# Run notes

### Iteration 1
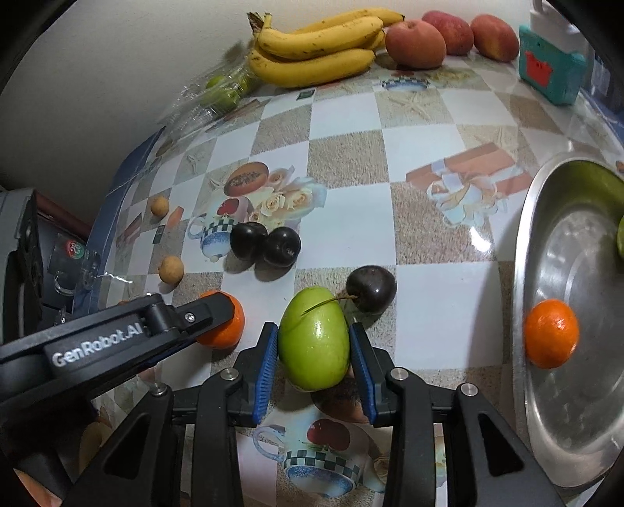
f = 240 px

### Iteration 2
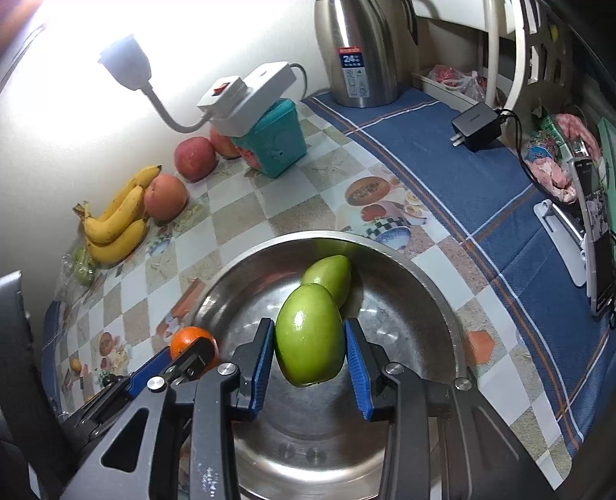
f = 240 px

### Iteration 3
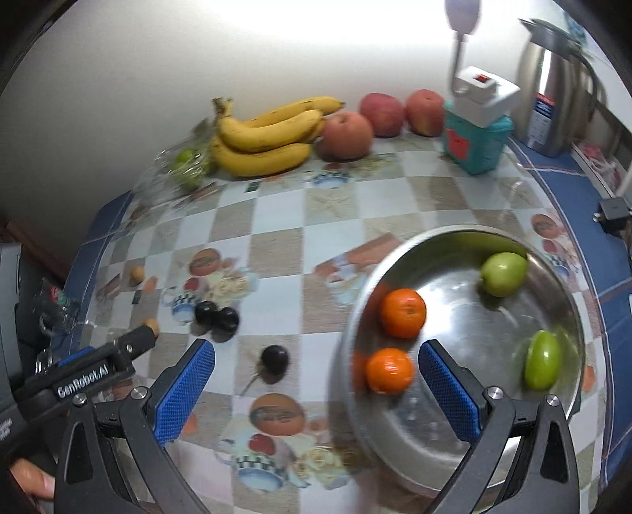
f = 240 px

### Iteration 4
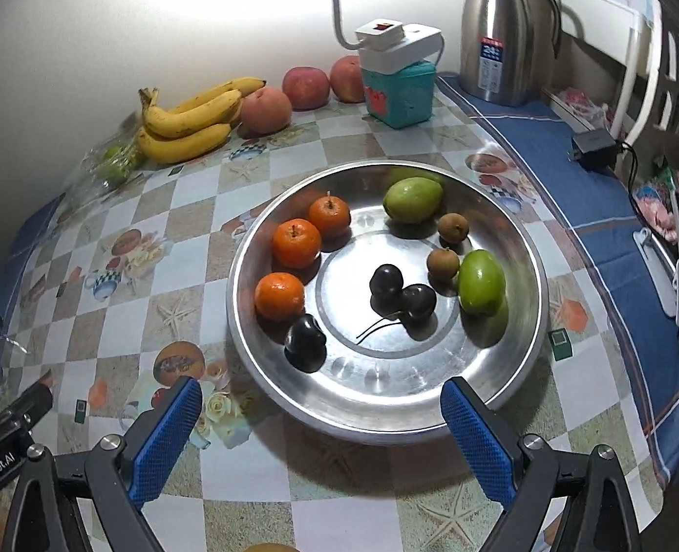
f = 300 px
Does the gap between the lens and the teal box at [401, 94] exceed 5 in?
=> yes
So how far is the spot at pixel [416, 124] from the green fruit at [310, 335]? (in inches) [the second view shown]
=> From the spot at pixel [416, 124] to the green fruit at [310, 335] it is 14 in.
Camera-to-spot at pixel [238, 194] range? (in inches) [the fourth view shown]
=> Looking through the camera, the spot at pixel [238, 194] is about 13 in away.
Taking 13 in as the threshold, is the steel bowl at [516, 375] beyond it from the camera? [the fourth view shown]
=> no
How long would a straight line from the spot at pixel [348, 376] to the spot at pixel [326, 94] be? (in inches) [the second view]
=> The spot at pixel [348, 376] and the spot at pixel [326, 94] are 19 in apart.
